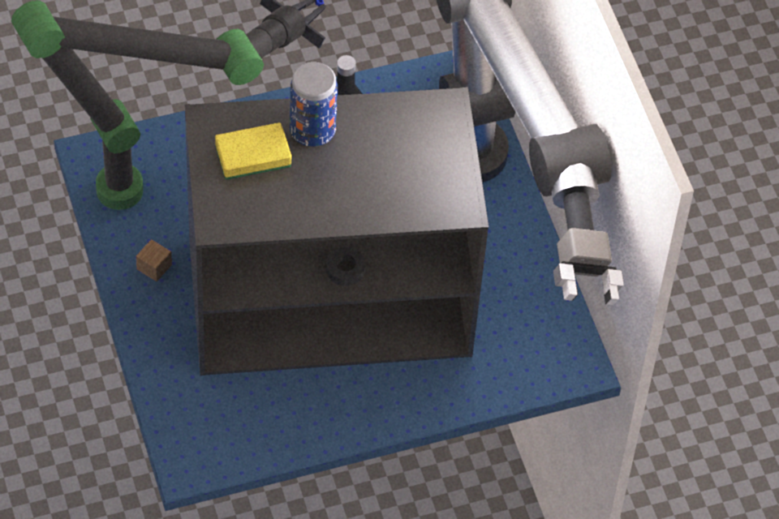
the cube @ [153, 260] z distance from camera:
471 cm
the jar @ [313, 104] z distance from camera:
433 cm
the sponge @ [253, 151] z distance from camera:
438 cm
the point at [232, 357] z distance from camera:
465 cm
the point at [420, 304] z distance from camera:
472 cm
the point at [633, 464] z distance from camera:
559 cm
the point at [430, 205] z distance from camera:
438 cm
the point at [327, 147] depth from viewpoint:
443 cm
